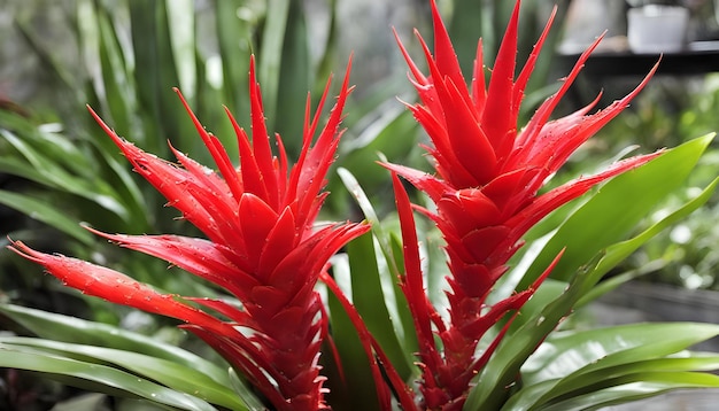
Say the depth of the blurred white container. A rough figure will do.
1.9 metres
Before the grasp: does the blurred white container fit within a 0.2 metres grip aperture? Answer yes or no.
yes
Is the long green leaf at (617,210)'s width bigger than 0.02 metres? Answer yes or no.
yes
need distance the long green leaf at (617,210) to the blurred white container at (657,29)
A rough figure will do.
0.9 metres
